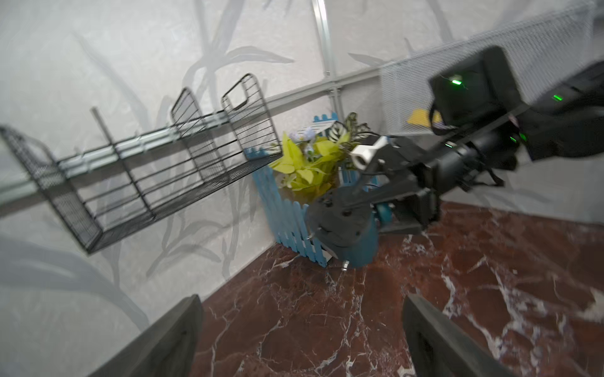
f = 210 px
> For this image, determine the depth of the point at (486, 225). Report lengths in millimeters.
The point at (486, 225) sits about 521mm away.
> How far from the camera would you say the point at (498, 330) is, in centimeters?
About 33.1cm from the camera.
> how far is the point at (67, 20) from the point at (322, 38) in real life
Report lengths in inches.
Around 25.5in.
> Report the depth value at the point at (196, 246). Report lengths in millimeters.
Somewhere near 570mm.
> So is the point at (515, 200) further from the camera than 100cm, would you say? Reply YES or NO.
NO
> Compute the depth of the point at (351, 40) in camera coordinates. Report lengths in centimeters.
Close to 69.7cm.
